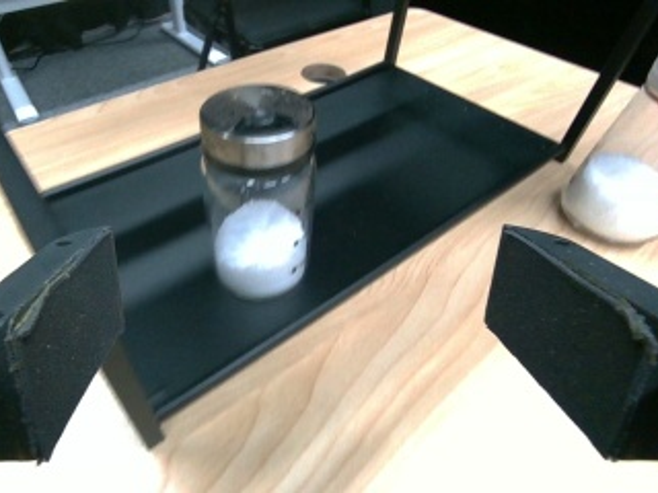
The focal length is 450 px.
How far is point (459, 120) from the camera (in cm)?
41.4
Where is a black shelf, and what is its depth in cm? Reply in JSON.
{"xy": [410, 155], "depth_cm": 37.2}
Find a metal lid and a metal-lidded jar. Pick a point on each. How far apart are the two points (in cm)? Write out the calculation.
Metal lid: pixel (260, 134), depth ≈ 19.7 cm
Metal-lidded jar: pixel (258, 190), depth ≈ 21.4 cm
Difference across the image ≈ 2.2 cm
Depth difference = 21.4 − 19.7 = 1.7 cm
Total distance = √(difference across the image² + depth difference²) = √(2.2² + 1.7²) = 2.8 cm
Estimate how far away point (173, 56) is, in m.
2.211
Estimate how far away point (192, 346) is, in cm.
24.7
